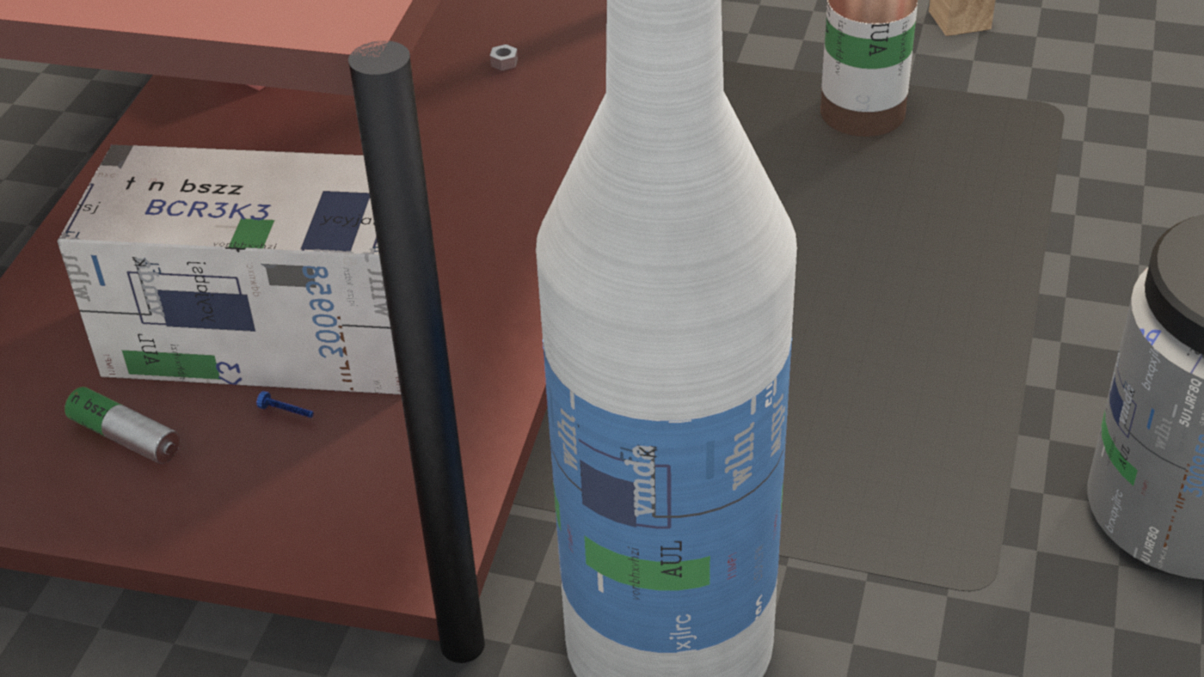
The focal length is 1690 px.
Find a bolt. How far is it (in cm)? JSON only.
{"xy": [267, 401], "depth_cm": 69.1}
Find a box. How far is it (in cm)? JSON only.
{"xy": [231, 270], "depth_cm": 66.2}
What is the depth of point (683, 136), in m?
0.449
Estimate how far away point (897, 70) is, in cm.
82.2
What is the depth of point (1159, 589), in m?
0.628
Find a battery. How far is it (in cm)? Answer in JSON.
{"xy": [122, 424], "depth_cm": 67.2}
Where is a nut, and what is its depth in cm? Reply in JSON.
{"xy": [503, 57], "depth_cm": 87.1}
